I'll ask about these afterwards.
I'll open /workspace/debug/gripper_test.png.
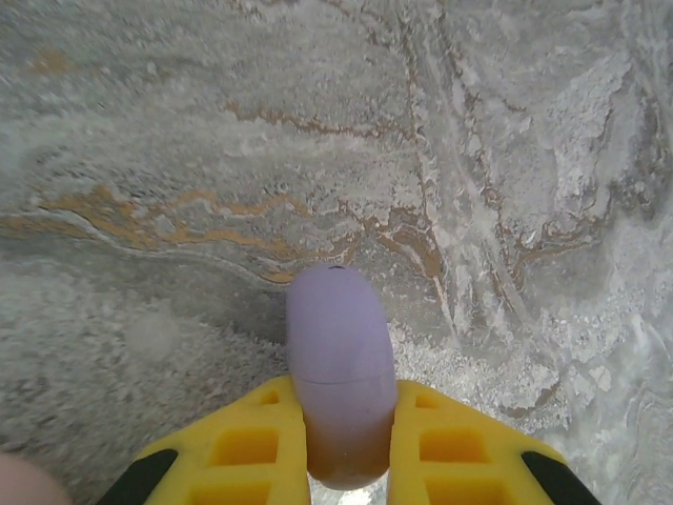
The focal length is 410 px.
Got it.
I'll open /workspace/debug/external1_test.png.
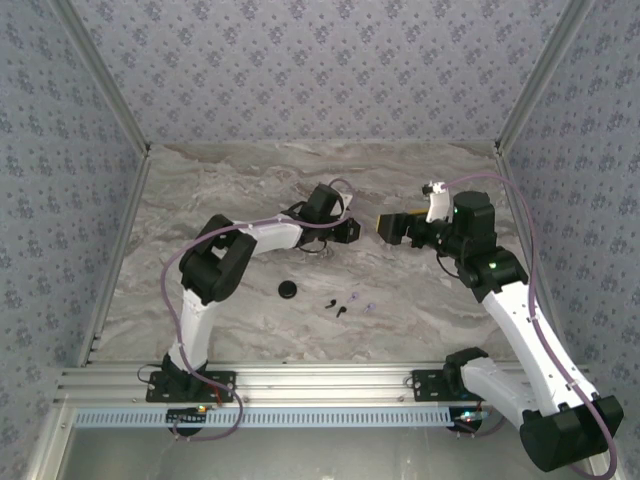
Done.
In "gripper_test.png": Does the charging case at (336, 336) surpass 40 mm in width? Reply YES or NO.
NO.
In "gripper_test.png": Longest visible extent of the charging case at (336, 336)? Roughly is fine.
45 mm.
